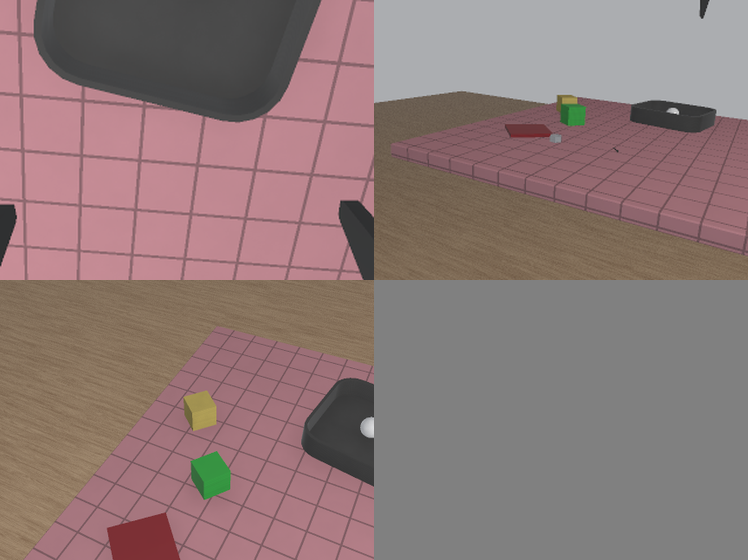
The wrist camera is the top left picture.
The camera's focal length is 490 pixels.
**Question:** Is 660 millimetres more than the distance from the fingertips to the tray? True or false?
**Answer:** True.

